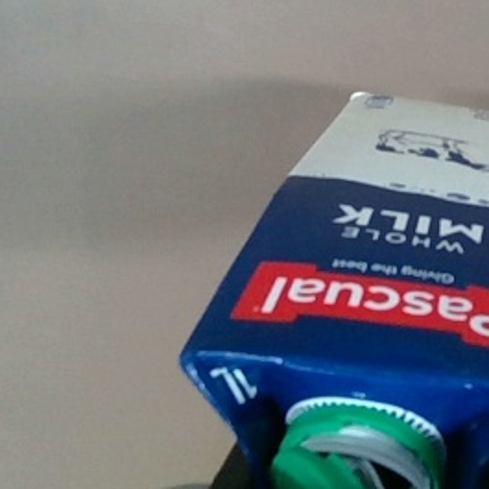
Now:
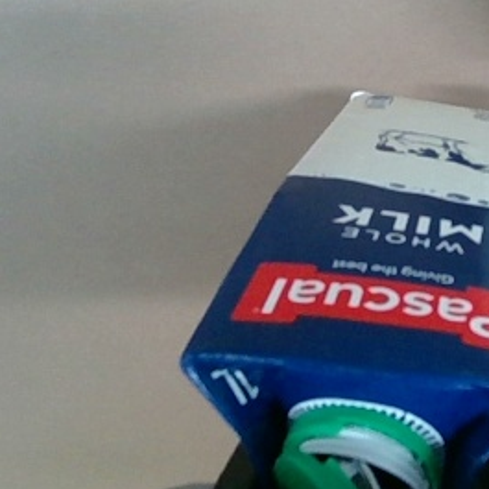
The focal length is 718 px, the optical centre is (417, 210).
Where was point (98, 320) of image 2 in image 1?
hidden
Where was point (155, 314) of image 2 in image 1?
hidden
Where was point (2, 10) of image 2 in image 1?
[345, 60]
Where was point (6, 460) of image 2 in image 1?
hidden
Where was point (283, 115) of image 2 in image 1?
out of view
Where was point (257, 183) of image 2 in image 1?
out of view
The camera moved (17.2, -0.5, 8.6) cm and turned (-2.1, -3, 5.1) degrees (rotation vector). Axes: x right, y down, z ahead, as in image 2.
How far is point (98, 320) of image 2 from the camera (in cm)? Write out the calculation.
Match in image 1: hidden, so can't triangulate
Estimated depth ≈ 40.6 cm
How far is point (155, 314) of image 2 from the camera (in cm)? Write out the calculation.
Match in image 1: hidden, so can't triangulate
Estimated depth ≈ 40.3 cm
